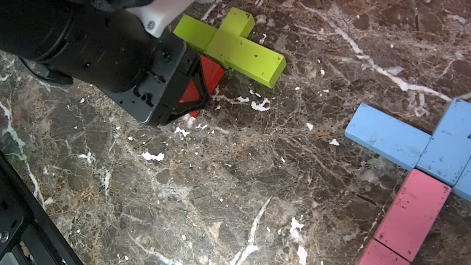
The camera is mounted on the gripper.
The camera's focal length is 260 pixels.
Physically, the pink block at <404, 229> is about 5.9 cm in length.
The estimated distance from the lime green block at <193, 30> to the pink block at <404, 229> is 29.0 cm.
Between the lime green block at <193, 30> and the pink block at <404, 229>, the object deeper in the scene is the lime green block.
The red block at <214, 72> is at a depth of 28.3 cm.
